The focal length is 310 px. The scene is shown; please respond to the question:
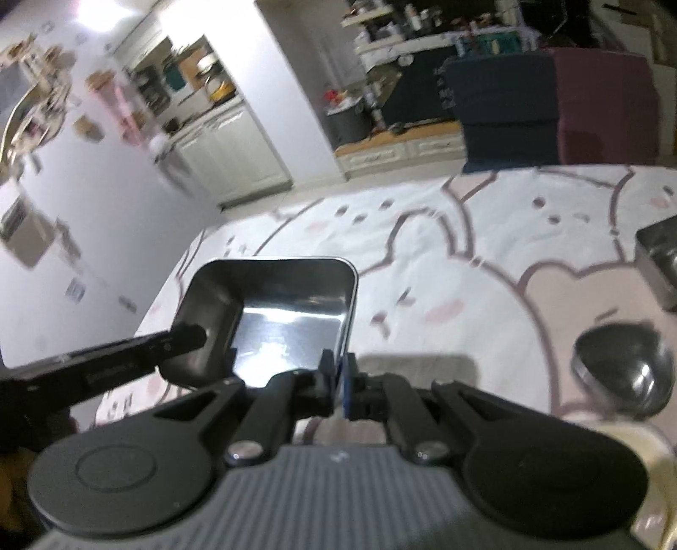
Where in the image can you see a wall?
[63, 254]

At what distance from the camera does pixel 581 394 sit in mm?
222

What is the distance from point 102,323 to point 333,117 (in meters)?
1.850

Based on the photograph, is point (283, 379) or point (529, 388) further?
point (529, 388)

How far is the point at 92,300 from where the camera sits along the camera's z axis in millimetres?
753

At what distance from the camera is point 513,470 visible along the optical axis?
45mm

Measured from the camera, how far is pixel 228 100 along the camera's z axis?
6.407 ft

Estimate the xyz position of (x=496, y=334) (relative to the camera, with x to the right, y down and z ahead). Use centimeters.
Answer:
(17.0, 5.0, 30.7)

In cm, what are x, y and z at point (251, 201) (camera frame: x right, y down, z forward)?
(-79.8, -78.9, 272.4)

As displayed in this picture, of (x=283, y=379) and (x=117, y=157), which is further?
(x=117, y=157)

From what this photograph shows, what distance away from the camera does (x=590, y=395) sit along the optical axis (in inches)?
8.51

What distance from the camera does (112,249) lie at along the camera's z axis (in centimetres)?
82.4

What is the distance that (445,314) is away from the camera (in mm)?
351

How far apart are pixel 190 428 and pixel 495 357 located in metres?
0.306

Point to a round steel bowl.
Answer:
[626, 372]

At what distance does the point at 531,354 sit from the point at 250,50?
2.202m

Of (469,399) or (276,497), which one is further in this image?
(469,399)

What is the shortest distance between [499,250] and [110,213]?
3.515 ft

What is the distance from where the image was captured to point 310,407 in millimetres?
98
